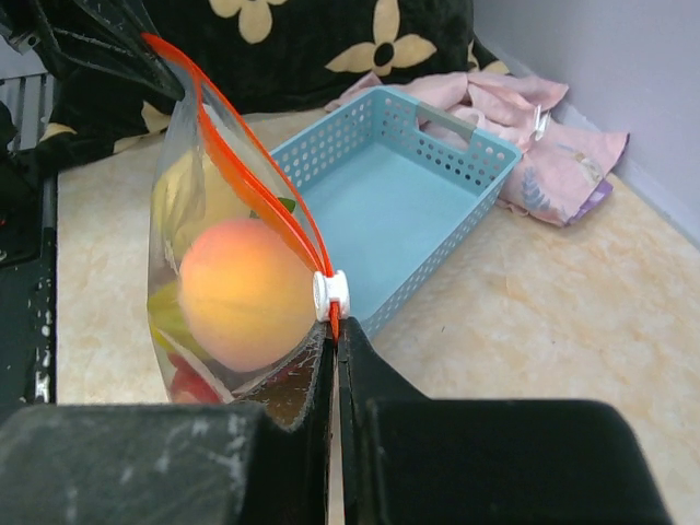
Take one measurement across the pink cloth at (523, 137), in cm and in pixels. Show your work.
Physical size ≈ 27.0 cm
Edge pixels: (443, 74), (603, 200)
Size in pixels = sqrt((603 - 443)^2 + (200 - 74)^2) = 204 px
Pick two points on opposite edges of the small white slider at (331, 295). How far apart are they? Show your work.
Physical size ≈ 1.1 cm
Edge pixels: (314, 296), (349, 295)
Size in pixels = sqrt((349 - 314)^2 + (296 - 295)^2) = 35 px
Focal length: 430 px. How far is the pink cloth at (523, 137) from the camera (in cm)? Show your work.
Distance = focal length * physical size / size in pixels = 430 * 27.0 / 204 = 56.9 cm
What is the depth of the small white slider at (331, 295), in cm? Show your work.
Distance = focal length * physical size / size in pixels = 430 * 1.1 / 35 = 13.5 cm
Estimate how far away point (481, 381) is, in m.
0.401
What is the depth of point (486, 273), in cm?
47.6
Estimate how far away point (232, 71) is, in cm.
56.1
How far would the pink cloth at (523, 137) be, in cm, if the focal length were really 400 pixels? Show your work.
Distance = focal length * physical size / size in pixels = 400 * 27.0 / 204 = 52.9 cm
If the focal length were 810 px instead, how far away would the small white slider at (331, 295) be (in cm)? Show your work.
Distance = focal length * physical size / size in pixels = 810 * 1.1 / 35 = 25.5 cm
